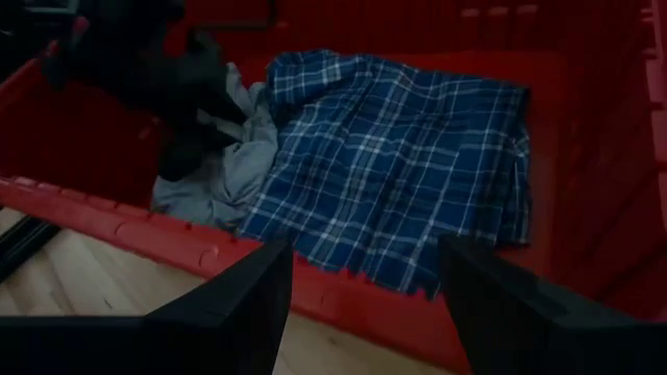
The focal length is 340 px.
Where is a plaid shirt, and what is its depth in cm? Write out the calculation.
Location: (405, 166)
Endpoints: (278, 154), (529, 199)
Size in pixels = √((529 − 278)² + (199 − 154)²) = 255 px
Physical size ≈ 27.2 cm
Depth = focal length × physical size ÷ size in pixels = 340 × 27.2 ÷ 255 = 36.3 cm
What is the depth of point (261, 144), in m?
0.427
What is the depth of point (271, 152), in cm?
42.1
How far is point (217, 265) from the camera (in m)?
0.140
